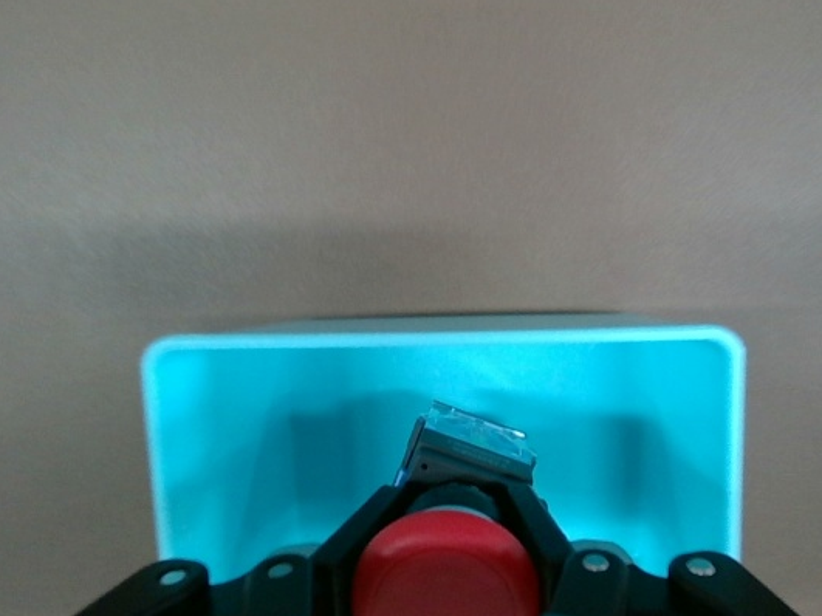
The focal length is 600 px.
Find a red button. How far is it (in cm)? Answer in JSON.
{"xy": [446, 582], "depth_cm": 11.5}
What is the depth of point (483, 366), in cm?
21.4
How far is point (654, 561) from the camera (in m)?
0.206
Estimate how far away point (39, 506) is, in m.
0.222
